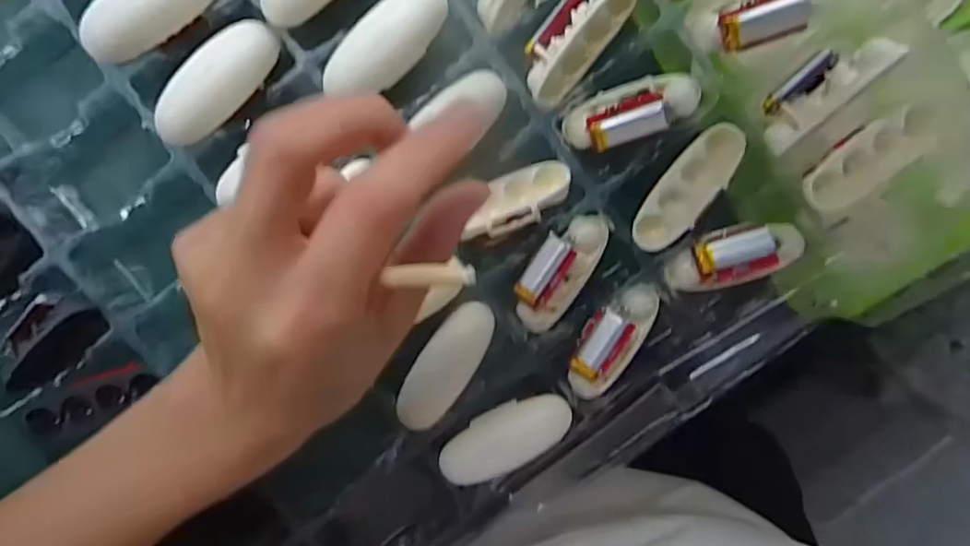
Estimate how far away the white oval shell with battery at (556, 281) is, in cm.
28.2
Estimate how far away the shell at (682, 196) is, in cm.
27.2
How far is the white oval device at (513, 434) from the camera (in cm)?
28.7
